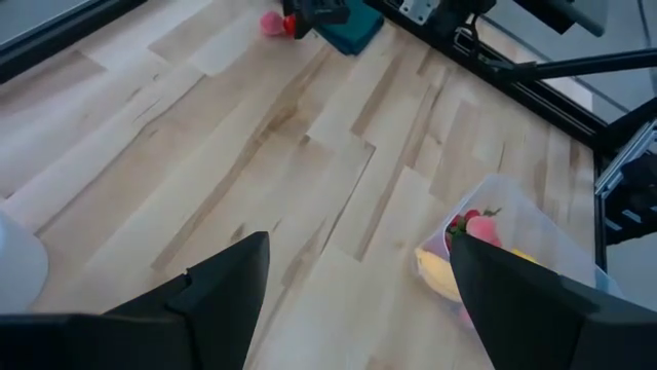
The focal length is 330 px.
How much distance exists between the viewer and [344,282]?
348 millimetres

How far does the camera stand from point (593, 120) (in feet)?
1.991

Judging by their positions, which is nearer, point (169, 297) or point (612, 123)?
point (169, 297)

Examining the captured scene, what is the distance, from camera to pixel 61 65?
353 mm

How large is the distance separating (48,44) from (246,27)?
0.230 m

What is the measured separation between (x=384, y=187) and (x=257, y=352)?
235 millimetres

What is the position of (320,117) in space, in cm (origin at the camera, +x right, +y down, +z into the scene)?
(-1.4, -9.3, 43.9)

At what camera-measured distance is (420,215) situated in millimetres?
419

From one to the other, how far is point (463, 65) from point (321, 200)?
1.338 ft

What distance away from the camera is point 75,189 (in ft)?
0.998

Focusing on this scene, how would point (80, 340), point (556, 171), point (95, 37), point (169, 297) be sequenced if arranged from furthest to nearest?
point (556, 171) → point (95, 37) → point (169, 297) → point (80, 340)

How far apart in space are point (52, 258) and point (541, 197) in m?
0.608

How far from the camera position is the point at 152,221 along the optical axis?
0.314m

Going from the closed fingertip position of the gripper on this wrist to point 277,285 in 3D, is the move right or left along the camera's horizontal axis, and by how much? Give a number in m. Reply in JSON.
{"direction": "left", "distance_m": 0.063}

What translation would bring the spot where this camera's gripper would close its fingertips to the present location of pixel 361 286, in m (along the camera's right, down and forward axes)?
(0.022, 0.084, 0.243)

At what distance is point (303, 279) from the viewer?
336 millimetres

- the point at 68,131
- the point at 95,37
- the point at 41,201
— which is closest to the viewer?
the point at 41,201

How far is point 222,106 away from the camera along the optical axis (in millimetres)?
398

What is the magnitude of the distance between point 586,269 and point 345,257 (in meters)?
0.371

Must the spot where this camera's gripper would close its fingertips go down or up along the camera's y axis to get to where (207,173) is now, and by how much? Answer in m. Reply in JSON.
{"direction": "up", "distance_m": 0.035}

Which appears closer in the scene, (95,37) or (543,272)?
(543,272)

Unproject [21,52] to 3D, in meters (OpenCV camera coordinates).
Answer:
(-0.311, -0.136, 0.331)

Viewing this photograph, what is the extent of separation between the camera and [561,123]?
0.607m

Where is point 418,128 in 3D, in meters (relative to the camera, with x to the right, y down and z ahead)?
(0.128, -0.088, 0.489)

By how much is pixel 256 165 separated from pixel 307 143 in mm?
73

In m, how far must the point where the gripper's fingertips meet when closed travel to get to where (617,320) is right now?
0.066
